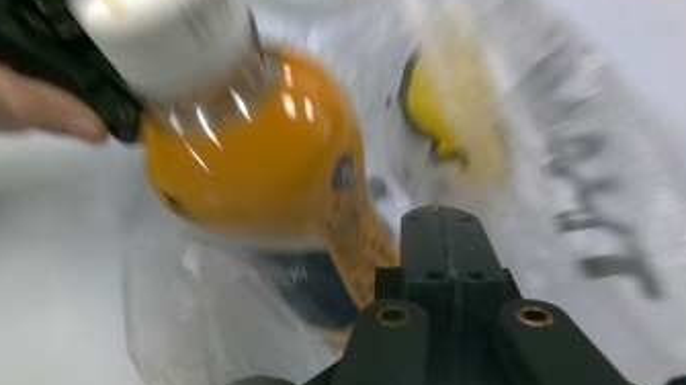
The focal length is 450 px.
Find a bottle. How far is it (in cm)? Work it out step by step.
Location: (250, 134)
Edge pixels: (147, 175), (339, 86)
Size in pixels = √((339 − 147)² + (175 − 86)²) = 212 px
Real size ≈ 5.4 cm
Distance from the camera = focal length × real size ÷ size in pixels = 450 × 5.4 ÷ 212 = 11.5 cm
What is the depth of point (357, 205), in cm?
13.1
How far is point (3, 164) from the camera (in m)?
0.341
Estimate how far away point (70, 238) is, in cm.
28.4
